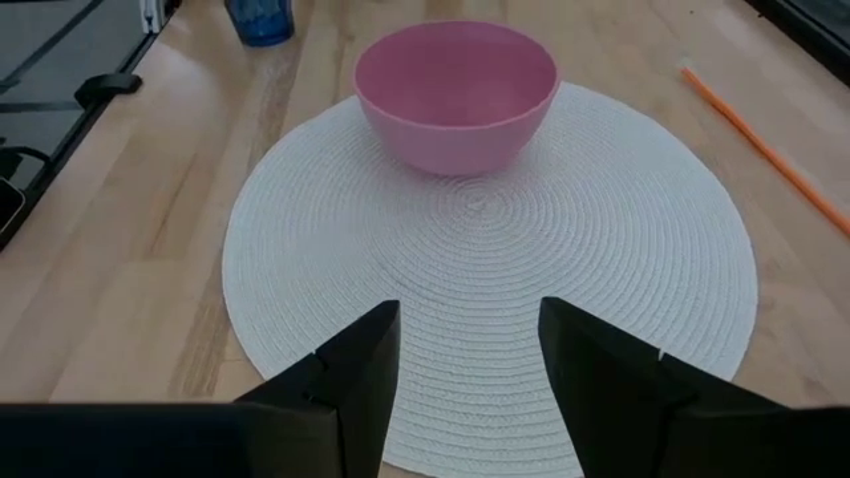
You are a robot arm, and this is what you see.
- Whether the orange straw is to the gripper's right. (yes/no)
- yes
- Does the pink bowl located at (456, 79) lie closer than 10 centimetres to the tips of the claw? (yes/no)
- no
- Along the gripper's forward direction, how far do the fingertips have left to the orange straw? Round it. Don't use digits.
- twenty centimetres
